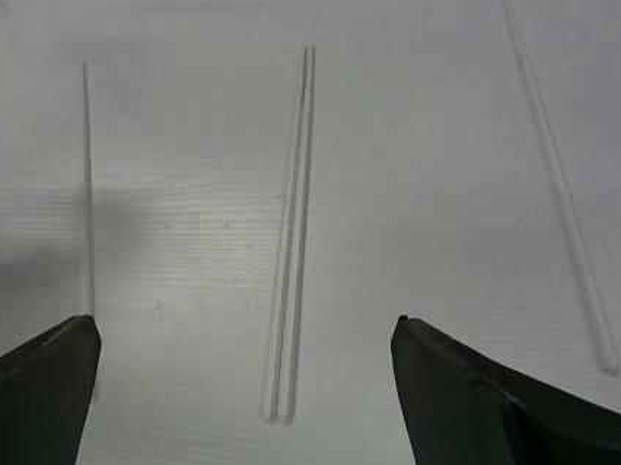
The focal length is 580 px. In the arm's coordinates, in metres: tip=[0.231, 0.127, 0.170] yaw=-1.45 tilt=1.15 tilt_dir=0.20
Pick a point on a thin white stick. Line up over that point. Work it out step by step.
Thin white stick: at (598, 318)
Where the gripper would land: (304, 376)
Gap right in the image ≈ 0.151 m
Gap up in the image ≈ 0.025 m
Image right, in the arm's axes = (cos(yaw), sin(yaw)) = (cos(-1.45), sin(-1.45)) = (0.121, -0.993)
Image up, in the arm's axes = (-sin(yaw), cos(yaw)) = (0.993, 0.121)
Move = gap right × image right + gap up × image up = 0.151 × (0.121, -0.993) + 0.025 × (0.993, 0.121) = (0.043, -0.147) m
New position = tip + move = (0.231, 0.127) + (0.043, -0.147) = (0.274, -0.020) m
Length of the move = √(0.043² + (-0.147)²) = 0.153 m
Lined up to begin with (within 0.02 m)? 0.153 ≥ 0.02, so no
